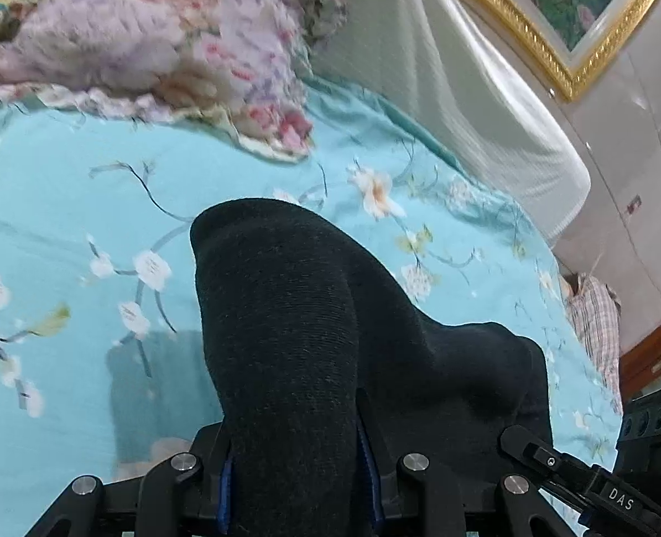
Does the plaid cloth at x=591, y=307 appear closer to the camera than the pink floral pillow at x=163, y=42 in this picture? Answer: no
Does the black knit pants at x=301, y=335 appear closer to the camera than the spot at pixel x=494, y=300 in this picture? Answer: yes
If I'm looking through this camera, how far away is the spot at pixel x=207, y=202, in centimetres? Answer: 28
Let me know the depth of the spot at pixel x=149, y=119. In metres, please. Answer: 0.30
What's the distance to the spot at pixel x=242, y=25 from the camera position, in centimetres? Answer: 33
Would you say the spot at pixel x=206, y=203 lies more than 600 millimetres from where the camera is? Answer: no
